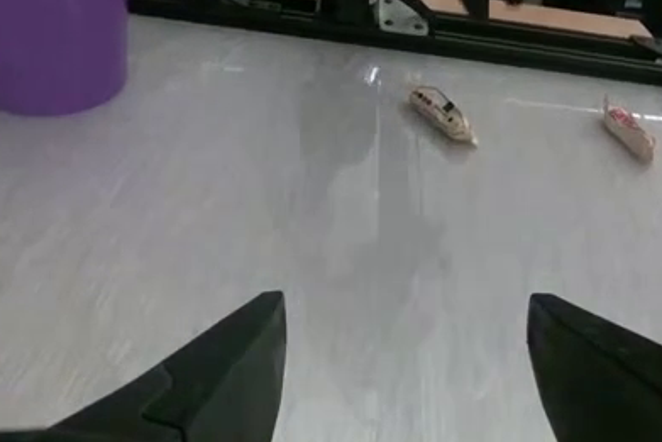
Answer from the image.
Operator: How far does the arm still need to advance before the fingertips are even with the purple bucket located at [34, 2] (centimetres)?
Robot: ~26.5 cm.
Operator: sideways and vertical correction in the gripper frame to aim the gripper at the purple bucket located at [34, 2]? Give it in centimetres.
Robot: Left 20.8 cm / up 6.5 cm.
